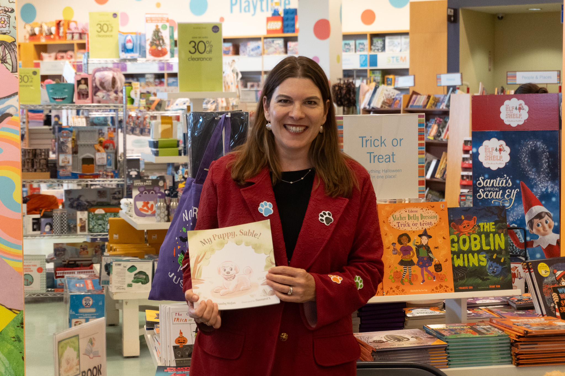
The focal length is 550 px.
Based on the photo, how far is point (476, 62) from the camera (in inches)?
396

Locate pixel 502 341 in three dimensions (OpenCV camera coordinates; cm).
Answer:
(94, 66, 237)

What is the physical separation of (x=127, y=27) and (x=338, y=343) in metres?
11.1

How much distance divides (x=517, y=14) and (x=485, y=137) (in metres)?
7.96

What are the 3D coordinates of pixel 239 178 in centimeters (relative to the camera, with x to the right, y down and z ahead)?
(-12, -3, 161)

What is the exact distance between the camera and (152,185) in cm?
478

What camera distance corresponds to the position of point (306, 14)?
7516 millimetres

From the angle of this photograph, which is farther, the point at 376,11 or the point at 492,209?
the point at 376,11

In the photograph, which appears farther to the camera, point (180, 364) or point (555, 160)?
point (555, 160)

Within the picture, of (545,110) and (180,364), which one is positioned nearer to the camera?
(180,364)

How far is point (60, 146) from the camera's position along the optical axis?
5.70m

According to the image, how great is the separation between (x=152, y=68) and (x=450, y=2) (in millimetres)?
5633

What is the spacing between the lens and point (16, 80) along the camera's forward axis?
2.14 meters

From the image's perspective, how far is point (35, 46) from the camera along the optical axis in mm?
11227

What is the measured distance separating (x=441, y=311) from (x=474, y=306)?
8.1 inches

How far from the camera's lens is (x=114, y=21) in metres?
7.40

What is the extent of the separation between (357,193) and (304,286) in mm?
337

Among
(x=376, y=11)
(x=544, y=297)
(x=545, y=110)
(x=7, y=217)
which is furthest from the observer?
(x=376, y=11)

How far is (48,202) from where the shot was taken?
590 centimetres

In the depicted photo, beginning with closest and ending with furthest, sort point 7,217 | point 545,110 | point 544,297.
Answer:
point 7,217
point 544,297
point 545,110

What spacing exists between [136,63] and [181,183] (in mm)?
6875

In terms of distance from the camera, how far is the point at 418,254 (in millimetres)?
2354

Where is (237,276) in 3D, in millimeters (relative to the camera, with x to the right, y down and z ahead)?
(-124, 243, 1520)
